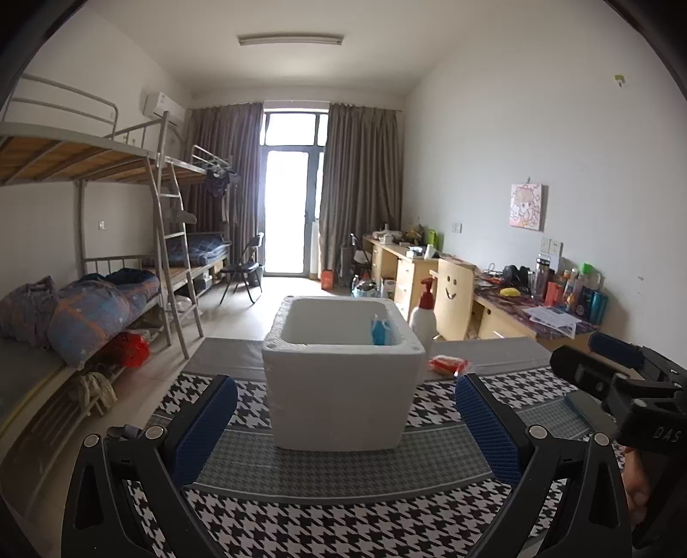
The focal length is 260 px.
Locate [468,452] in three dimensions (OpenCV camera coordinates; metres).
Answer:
(0.176, 0.220, 0.304)

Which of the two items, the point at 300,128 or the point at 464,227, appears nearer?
the point at 464,227

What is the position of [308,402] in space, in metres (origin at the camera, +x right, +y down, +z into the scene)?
(-0.041, 0.115, 0.278)

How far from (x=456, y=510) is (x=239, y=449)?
0.287 m

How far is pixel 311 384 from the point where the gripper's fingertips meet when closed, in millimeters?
154

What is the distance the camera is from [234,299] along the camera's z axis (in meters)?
2.934

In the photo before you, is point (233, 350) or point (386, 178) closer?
point (233, 350)

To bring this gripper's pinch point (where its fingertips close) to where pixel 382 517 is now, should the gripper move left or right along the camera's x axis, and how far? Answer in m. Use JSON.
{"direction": "right", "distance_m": 0.041}

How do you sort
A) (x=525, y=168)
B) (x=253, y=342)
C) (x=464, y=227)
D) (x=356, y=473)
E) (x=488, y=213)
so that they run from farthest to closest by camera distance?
1. (x=464, y=227)
2. (x=488, y=213)
3. (x=525, y=168)
4. (x=253, y=342)
5. (x=356, y=473)

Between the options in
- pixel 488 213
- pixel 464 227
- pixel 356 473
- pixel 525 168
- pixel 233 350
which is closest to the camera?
pixel 356 473

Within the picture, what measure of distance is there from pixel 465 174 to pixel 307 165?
2.404m

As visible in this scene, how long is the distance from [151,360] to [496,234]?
2.727m

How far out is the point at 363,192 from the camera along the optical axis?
3613 millimetres

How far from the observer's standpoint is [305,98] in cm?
304.5

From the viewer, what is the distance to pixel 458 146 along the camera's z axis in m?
2.061

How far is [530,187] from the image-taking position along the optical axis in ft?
4.140

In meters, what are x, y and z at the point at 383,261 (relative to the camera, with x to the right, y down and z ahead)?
(0.399, -0.403, 2.761)

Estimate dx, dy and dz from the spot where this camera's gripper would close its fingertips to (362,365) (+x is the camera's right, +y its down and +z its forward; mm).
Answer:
(18, 32, 134)

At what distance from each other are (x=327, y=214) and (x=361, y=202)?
0.527 metres

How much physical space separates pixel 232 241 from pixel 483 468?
12.589 feet

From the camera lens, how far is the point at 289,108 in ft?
10.203

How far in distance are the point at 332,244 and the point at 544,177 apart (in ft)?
9.767

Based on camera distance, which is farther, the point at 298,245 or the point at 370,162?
the point at 298,245

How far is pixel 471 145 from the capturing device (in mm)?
1848

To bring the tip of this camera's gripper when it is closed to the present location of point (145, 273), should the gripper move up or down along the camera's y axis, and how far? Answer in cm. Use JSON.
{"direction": "up", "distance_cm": 22.3}

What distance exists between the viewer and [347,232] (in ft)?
12.324

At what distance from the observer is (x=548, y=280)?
3.538 ft
